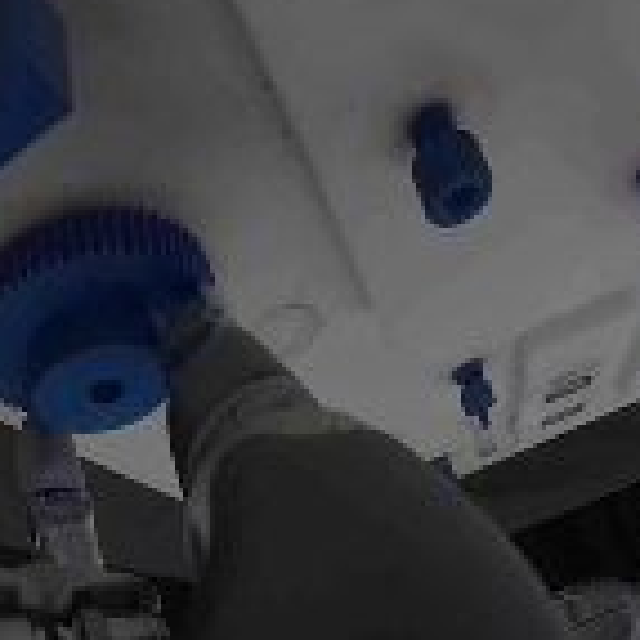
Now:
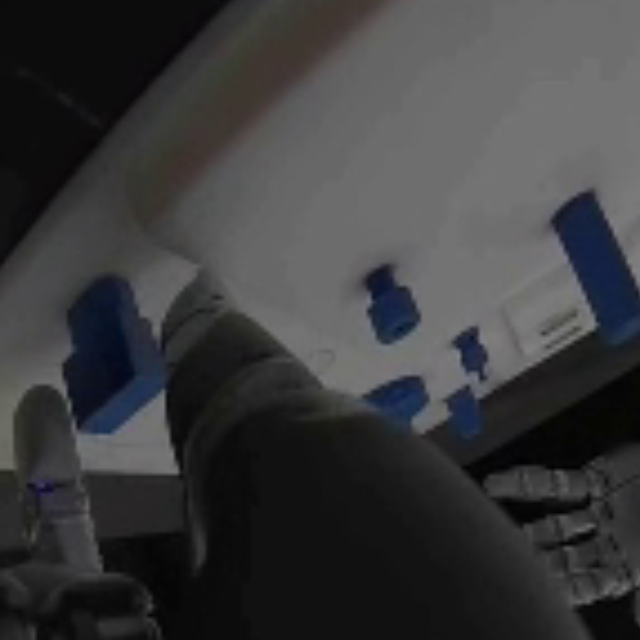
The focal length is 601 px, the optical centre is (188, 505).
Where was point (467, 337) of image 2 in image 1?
[472, 370]
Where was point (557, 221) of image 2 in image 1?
out of view
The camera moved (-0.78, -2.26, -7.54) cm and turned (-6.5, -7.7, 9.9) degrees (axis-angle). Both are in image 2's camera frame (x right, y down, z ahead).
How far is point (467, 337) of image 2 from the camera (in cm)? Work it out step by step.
Same point in image 1: (472, 370)
Lens distortion: too large to triangulate
Estimated depth ≈ 27.6 cm
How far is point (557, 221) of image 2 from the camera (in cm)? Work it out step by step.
Same point in image 1: out of view, so can't triangulate
Estimated depth ≈ 15.9 cm
